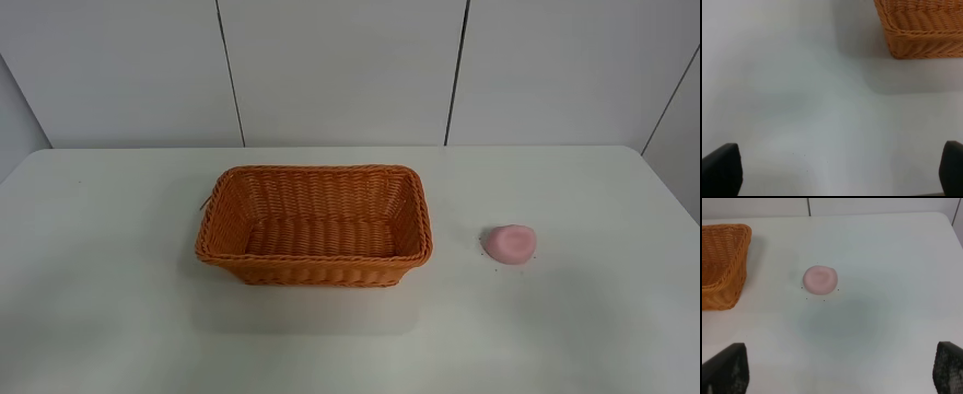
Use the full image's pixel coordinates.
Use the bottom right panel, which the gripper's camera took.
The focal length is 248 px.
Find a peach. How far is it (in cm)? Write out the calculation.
Location: (820, 279)
Endpoints: (802, 280), (837, 280)
Size in the image = 837 - 802 = 35 px
Real size ≈ 7.0 cm
Distance from the camera = focal length · real size / size in the image = 248 · 7.0 / 35 = 49.6 cm
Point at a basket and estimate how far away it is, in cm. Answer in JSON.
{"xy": [723, 265], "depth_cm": 55.6}
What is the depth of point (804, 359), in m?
0.41
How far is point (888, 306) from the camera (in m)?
0.47
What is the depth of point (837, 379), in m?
0.38
